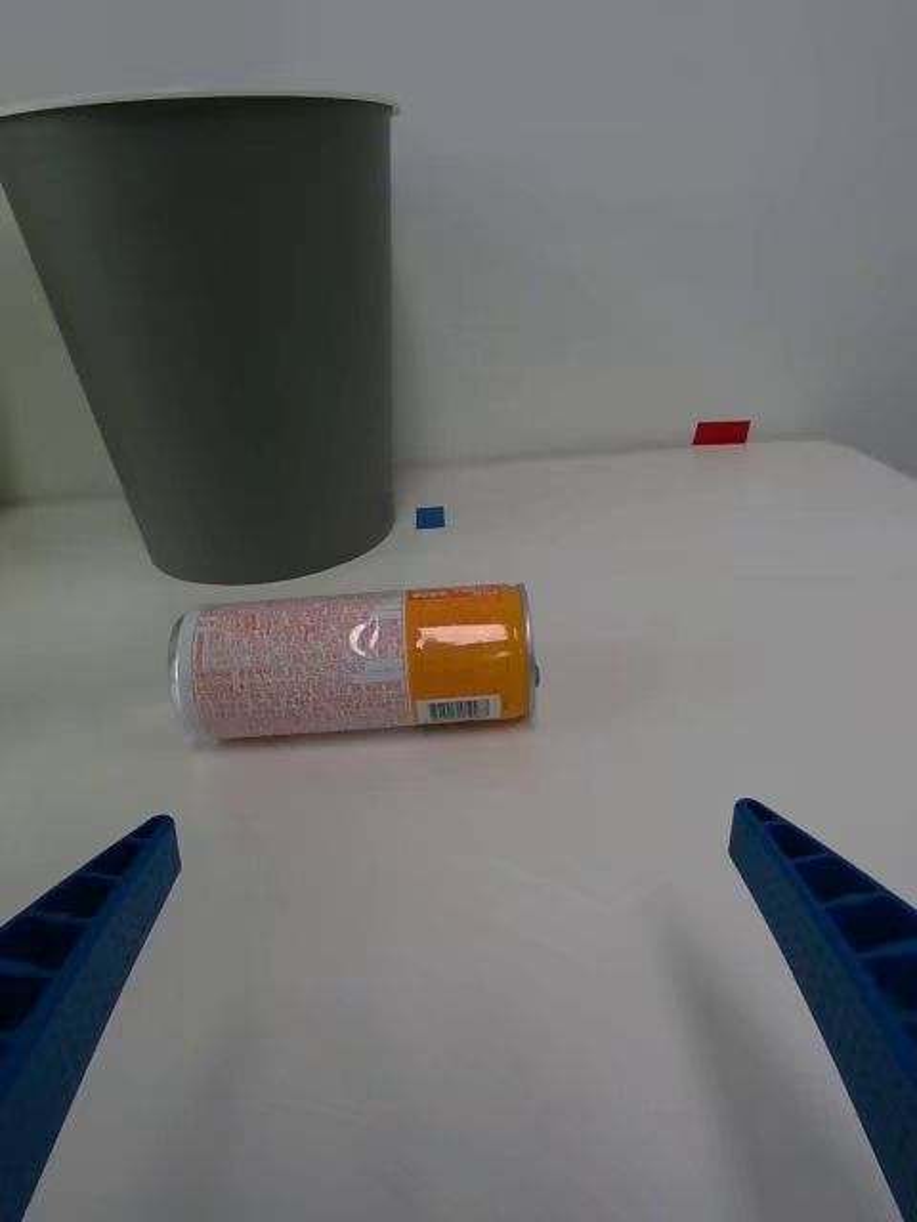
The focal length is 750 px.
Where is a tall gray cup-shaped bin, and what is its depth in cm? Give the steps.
Pixel: (230, 325)
Edges: (196, 98), (198, 581)
Apparent span = √((198 − 196)² + (581 − 98)²) = 483 px
Actual span ≈ 23.3 cm
Depth = focal length × actual span / apparent span = 750 × 23.3 / 483 = 36.2 cm
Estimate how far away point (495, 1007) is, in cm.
19.3
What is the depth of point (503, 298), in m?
0.540
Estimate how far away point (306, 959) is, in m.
0.209
